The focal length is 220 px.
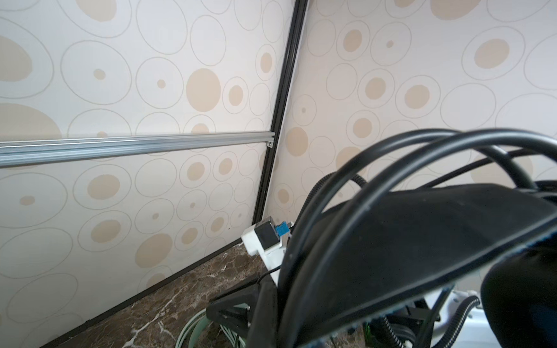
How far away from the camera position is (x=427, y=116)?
566mm

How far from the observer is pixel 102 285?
1.848ft

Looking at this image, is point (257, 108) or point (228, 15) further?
point (257, 108)

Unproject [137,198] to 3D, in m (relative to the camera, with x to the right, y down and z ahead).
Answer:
(-0.355, 0.059, 0.554)

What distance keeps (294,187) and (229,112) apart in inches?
14.52

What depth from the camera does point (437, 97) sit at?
0.55 meters

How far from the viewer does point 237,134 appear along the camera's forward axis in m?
0.70

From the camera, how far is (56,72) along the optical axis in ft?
1.20

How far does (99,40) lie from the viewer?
38.8cm

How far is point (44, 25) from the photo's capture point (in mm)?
336

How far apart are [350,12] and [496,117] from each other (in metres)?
0.47

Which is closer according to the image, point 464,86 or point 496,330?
point 496,330

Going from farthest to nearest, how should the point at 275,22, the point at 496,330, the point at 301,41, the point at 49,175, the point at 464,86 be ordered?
1. the point at 301,41
2. the point at 275,22
3. the point at 464,86
4. the point at 49,175
5. the point at 496,330

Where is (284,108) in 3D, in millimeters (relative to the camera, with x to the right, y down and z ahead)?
(23, -238, 829)

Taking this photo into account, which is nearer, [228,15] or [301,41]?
[228,15]

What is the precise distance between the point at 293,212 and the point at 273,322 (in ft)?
2.72

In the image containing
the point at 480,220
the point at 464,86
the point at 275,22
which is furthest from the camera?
the point at 275,22

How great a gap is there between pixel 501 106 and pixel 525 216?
618 mm

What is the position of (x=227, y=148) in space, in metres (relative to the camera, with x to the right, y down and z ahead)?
(-0.168, -0.078, 0.722)

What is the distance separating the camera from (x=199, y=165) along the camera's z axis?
0.66 m

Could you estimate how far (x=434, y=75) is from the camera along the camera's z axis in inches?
21.42

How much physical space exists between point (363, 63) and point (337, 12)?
0.18 metres

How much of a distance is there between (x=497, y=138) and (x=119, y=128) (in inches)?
22.55
